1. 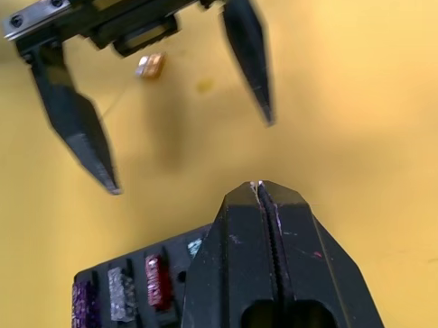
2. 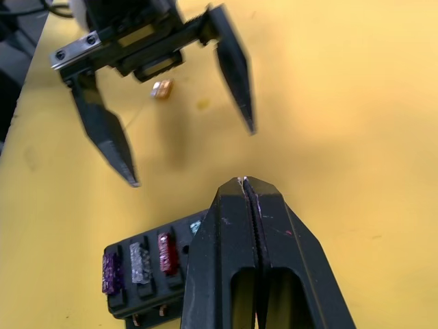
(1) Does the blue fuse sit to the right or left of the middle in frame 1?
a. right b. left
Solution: b. left
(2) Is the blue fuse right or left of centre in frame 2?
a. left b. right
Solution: a. left
